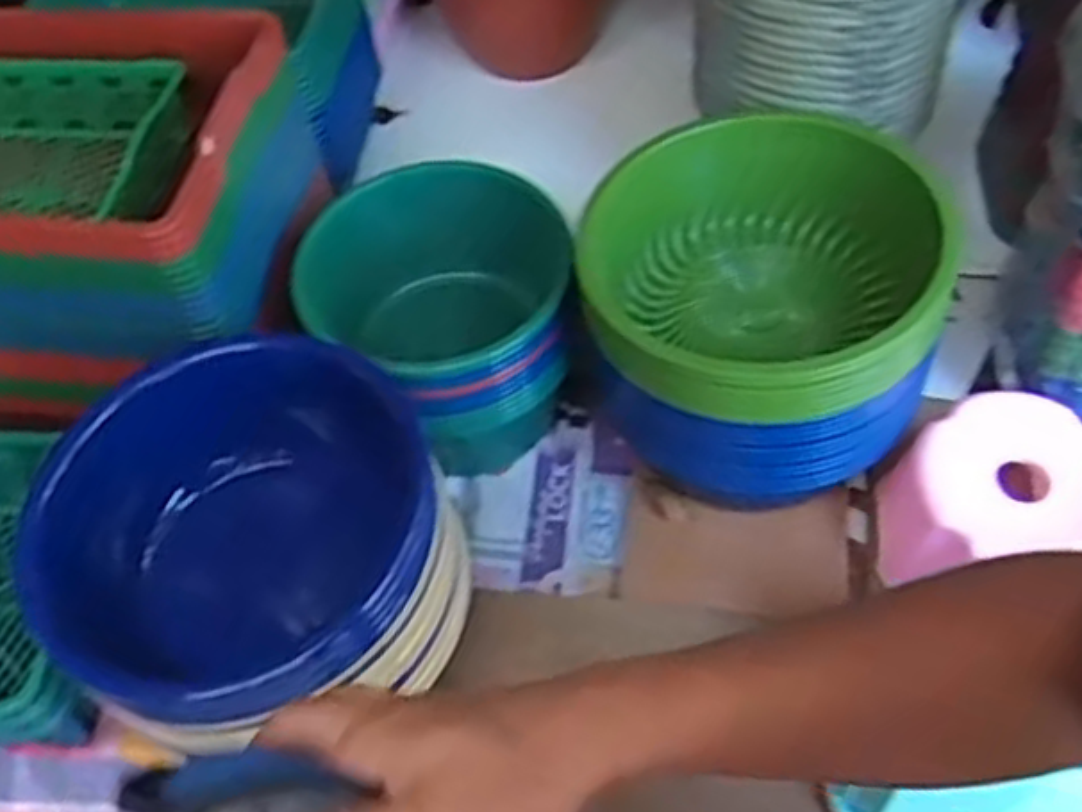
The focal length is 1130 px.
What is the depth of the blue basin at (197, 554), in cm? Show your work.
Endpoints: (14, 538), (433, 538)
Real size ≈ 33.5 cm
Size in pixels = 433 - 14 = 419 px
Distance = focal length · real size / size in pixels = 1130 · 33.5 / 419 = 90.3 cm
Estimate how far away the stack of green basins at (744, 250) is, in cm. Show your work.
Endpoints: (575, 267), (958, 267)
Real size ≈ 34.0 cm
Size in pixels = 958 - 575 = 383 px
Distance = focal length · real size / size in pixels = 1130 · 34.0 / 383 = 100.3 cm
